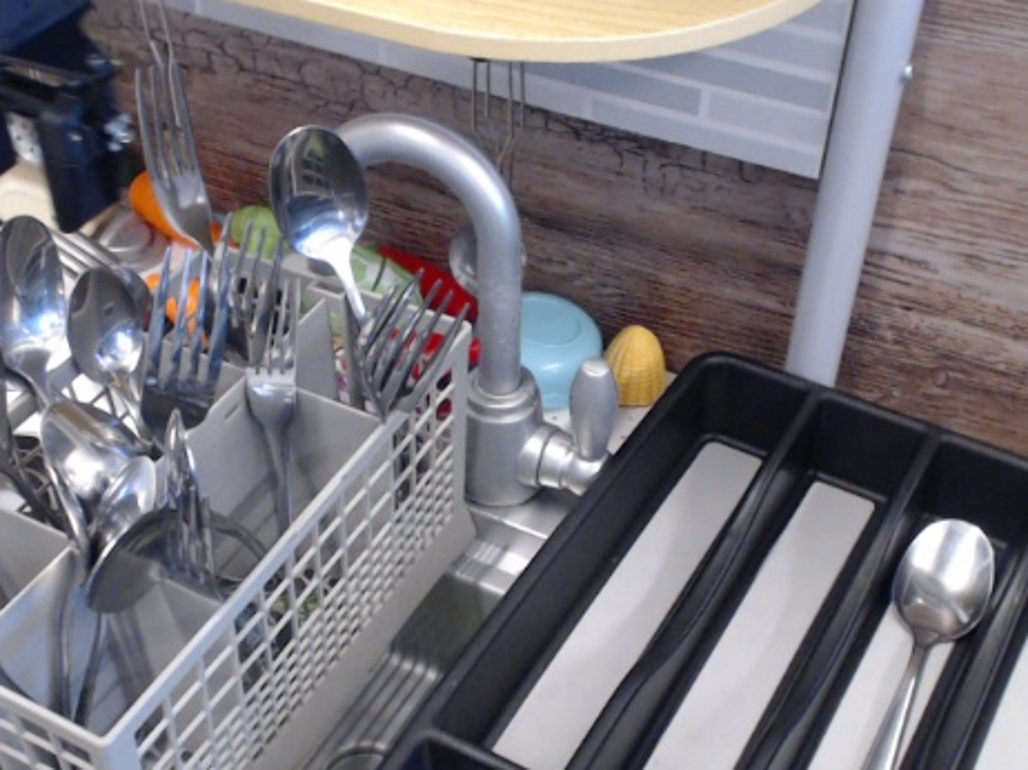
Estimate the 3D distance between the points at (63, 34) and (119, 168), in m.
0.05
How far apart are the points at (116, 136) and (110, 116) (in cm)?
0.7
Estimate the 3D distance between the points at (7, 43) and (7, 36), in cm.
0.2
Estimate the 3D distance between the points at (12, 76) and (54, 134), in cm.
3.7
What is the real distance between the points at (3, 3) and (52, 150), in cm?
4.8
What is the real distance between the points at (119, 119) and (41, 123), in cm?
2.6
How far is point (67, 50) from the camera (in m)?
0.46
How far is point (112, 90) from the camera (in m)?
0.47
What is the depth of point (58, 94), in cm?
46.0
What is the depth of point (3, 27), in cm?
45.0
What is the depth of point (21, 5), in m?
0.45
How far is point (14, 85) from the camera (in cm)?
47.3
